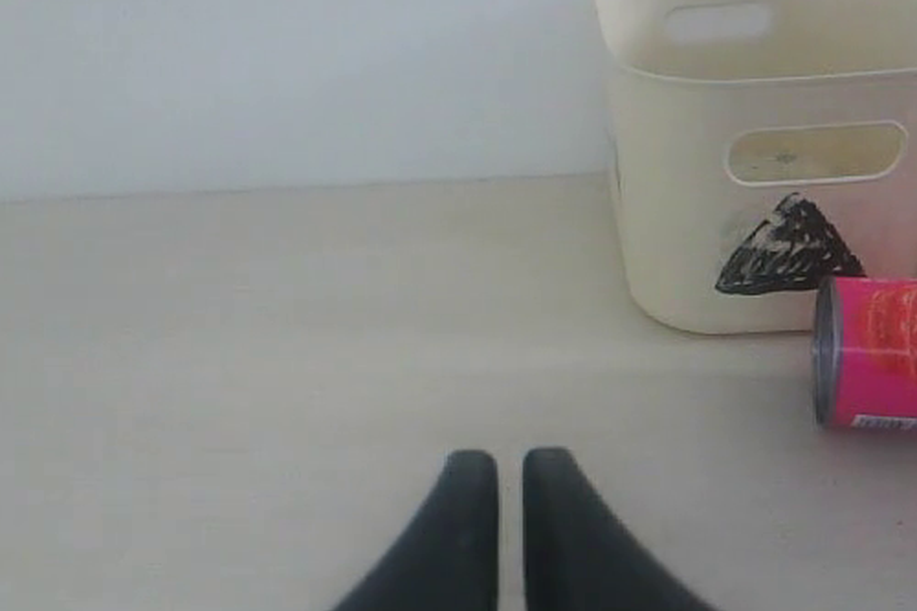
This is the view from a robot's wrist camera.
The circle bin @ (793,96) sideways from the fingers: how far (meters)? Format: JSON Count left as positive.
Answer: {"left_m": -0.123}
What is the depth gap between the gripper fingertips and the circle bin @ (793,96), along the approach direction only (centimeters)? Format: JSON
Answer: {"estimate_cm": 30.4}
